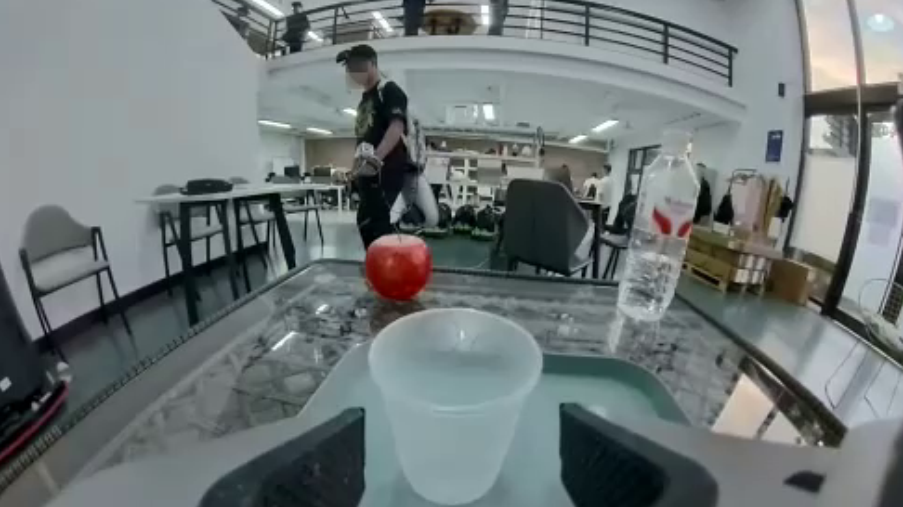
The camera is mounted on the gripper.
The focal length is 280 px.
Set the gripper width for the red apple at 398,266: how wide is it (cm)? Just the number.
7.4
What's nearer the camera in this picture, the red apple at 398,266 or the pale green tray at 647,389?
pale green tray
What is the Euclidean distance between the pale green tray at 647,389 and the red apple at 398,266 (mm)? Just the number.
264
